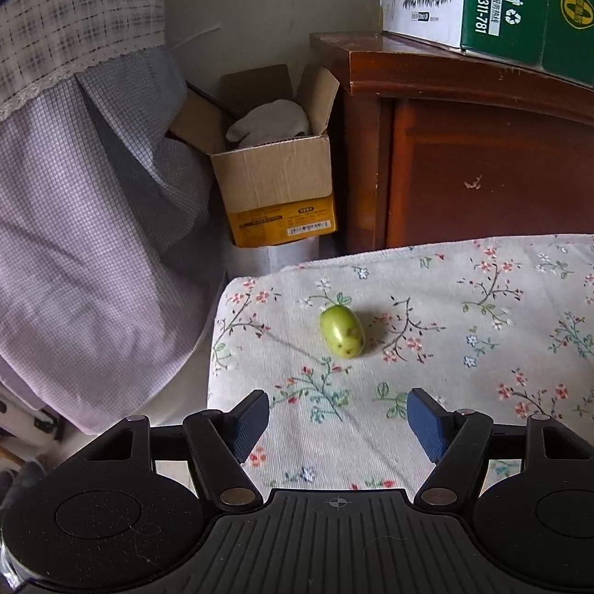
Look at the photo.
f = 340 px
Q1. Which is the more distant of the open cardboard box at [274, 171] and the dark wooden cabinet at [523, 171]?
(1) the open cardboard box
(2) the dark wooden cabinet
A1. 1

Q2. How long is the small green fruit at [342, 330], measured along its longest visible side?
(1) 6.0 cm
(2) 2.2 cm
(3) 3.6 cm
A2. 3

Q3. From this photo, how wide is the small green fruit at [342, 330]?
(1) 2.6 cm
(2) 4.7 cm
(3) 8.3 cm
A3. 1

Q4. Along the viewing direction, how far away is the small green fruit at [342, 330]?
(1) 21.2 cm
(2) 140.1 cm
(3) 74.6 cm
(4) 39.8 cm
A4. 1

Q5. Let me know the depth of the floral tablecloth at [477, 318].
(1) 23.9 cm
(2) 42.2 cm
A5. 1

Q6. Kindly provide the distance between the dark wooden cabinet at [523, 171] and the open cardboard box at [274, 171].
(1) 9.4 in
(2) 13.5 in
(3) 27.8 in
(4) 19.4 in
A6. 1

